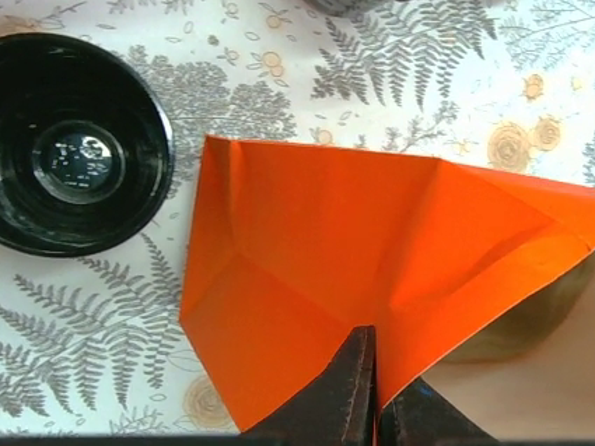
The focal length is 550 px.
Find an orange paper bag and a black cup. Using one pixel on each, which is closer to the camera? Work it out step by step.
Orange paper bag: pixel (318, 242), depth ≈ 18.8 cm
Black cup: pixel (60, 162), depth ≈ 29.8 cm
Comparison: 18.8 < 29.8
Answer: orange paper bag
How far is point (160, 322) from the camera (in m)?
0.348
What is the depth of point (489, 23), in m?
0.416
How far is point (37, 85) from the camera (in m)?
0.260
